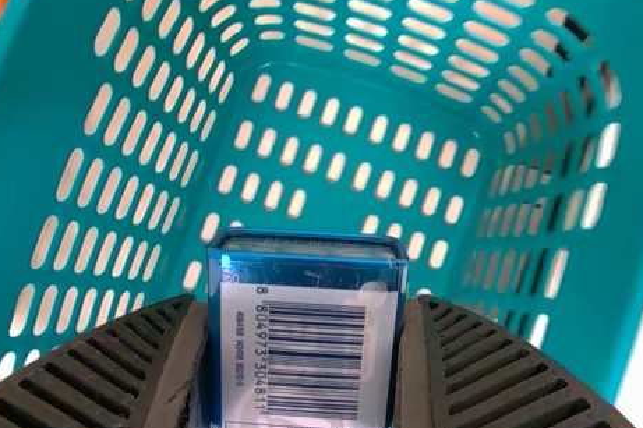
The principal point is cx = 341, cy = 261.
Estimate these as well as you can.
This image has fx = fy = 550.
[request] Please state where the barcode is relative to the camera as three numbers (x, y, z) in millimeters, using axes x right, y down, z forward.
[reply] (-5, 16, 111)
